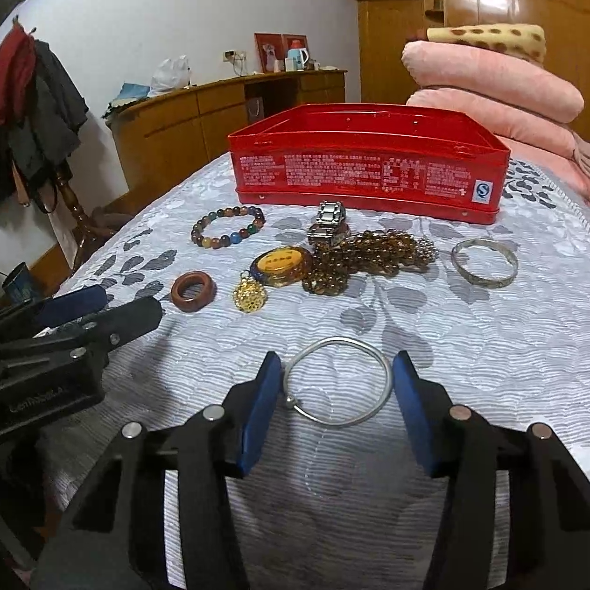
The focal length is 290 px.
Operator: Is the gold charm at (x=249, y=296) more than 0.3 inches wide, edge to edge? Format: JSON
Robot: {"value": true}
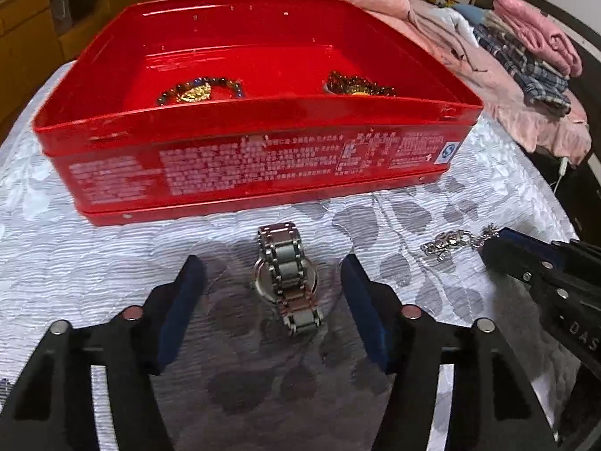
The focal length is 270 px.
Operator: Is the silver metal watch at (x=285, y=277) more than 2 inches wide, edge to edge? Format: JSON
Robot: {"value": false}
